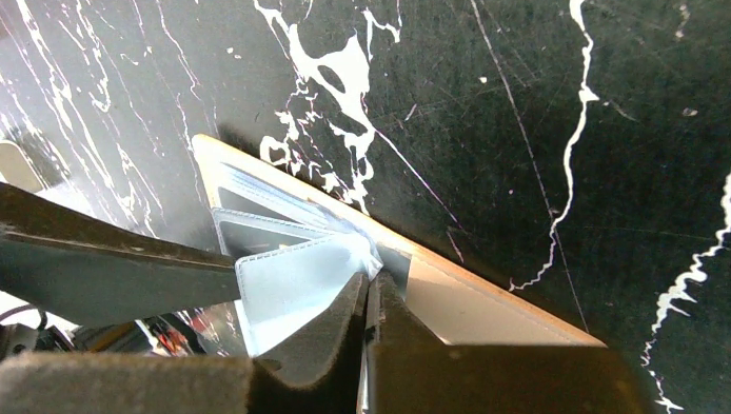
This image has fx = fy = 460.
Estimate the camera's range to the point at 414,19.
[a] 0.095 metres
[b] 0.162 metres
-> a
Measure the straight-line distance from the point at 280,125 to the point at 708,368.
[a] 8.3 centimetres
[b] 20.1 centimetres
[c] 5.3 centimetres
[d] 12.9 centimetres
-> d
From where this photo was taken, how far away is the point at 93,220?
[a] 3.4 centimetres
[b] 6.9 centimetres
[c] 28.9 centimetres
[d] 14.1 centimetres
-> d
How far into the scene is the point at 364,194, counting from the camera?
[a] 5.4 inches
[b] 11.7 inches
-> a
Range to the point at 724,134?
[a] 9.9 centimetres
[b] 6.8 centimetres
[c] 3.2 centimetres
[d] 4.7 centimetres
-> b
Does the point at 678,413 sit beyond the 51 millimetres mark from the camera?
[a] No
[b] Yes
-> b
